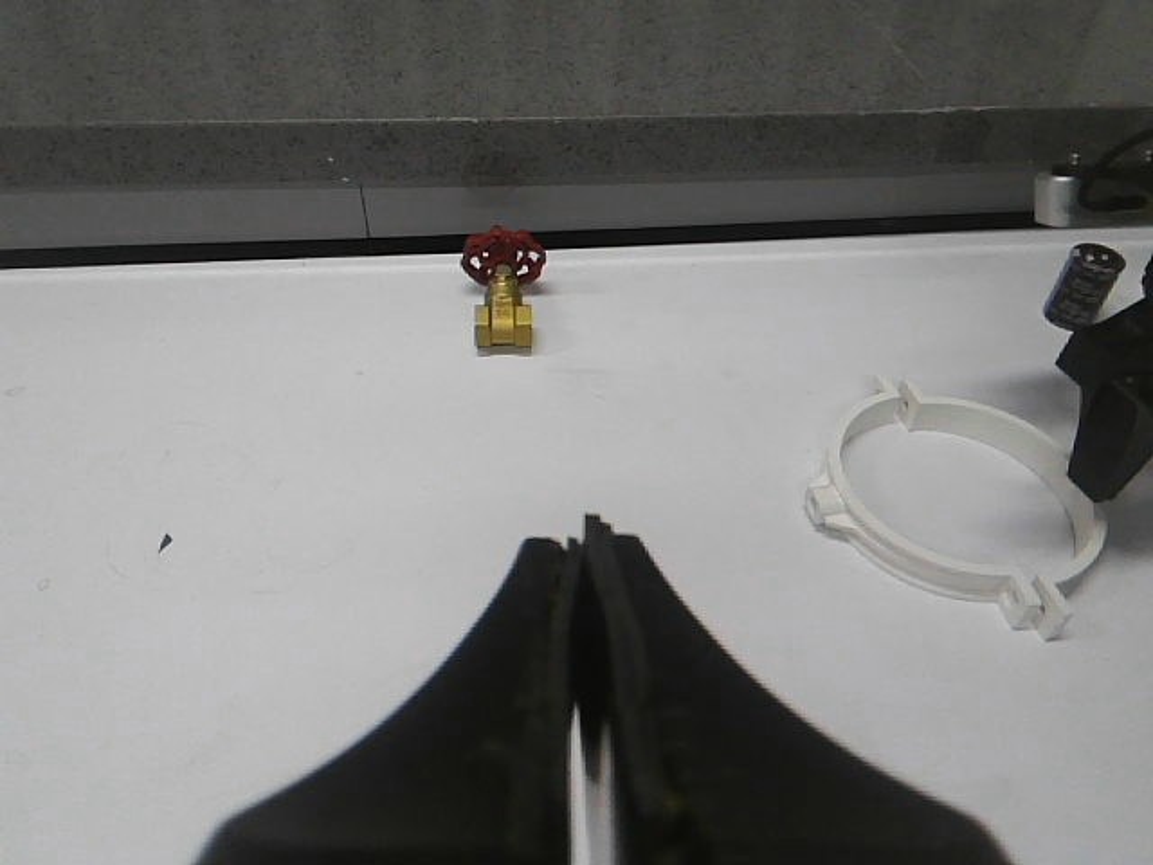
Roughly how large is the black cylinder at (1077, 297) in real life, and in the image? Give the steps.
Actual size ≈ 5.2 cm
Opposite edges: (1063, 326), (1104, 246)
Size in pixels = √((1104 - 1063)² + (326 - 246)²) = 90 px
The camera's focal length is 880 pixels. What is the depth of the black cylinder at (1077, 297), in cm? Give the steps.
Depth = focal length × actual size / size in pixels = 880 × 5.2 / 90 = 50.8 cm
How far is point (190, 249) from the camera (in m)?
0.581
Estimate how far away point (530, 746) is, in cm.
7.0
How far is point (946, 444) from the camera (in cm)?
47.7
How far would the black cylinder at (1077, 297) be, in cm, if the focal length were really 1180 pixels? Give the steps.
Depth = focal length × actual size / size in pixels = 1180 × 5.2 / 90 = 68.2 cm
